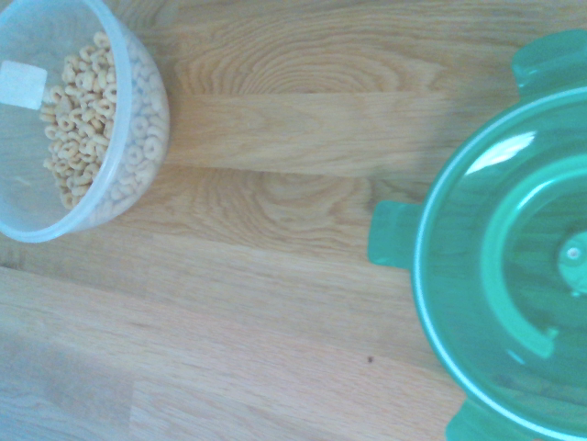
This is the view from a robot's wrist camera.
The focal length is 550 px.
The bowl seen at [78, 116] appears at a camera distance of 0.411 metres.
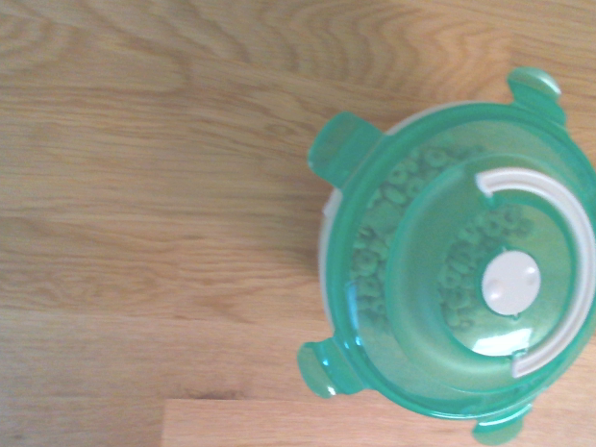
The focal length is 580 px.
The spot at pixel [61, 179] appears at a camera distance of 0.317 metres.
